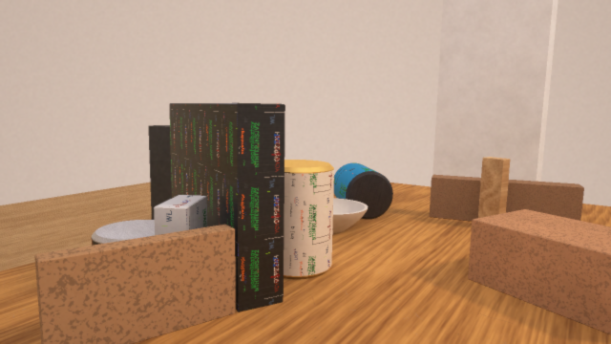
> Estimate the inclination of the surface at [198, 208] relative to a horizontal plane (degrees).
89
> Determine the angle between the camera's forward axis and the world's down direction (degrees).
82
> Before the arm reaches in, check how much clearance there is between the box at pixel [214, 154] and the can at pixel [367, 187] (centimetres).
21
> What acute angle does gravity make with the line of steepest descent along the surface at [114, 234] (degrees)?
89
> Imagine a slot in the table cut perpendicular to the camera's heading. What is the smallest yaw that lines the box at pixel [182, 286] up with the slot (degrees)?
37
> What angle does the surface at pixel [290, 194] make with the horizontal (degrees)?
90
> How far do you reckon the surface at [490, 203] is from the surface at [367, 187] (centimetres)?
17
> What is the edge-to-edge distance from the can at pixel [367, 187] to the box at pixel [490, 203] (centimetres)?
12
